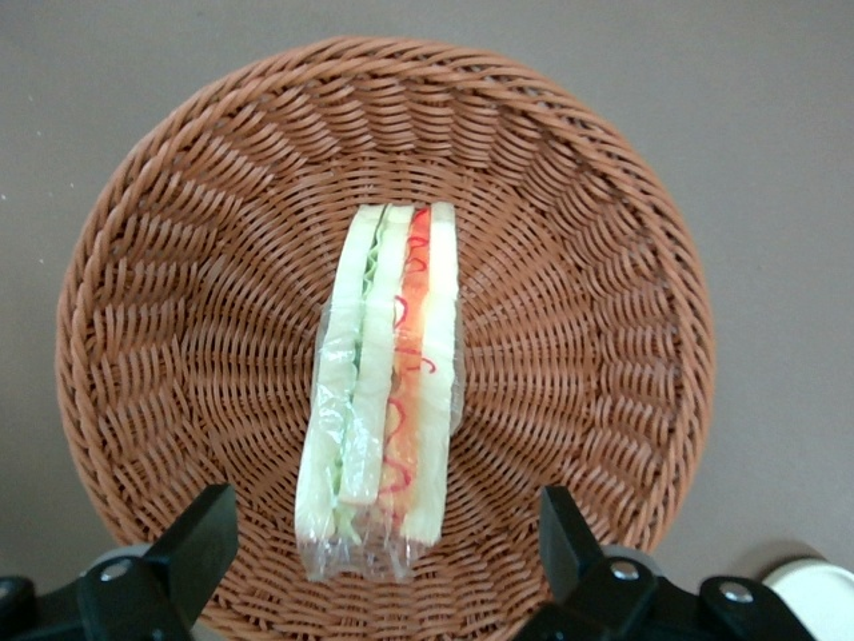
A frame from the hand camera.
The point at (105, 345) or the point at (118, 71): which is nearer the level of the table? the point at (118, 71)
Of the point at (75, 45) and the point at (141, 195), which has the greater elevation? the point at (141, 195)
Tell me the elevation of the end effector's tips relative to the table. around 12.6 centimetres
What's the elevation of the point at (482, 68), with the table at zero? around 5.6 centimetres
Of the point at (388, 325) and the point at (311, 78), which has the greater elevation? the point at (388, 325)
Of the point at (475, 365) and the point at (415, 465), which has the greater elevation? the point at (415, 465)
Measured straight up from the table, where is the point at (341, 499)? around 13.0 centimetres
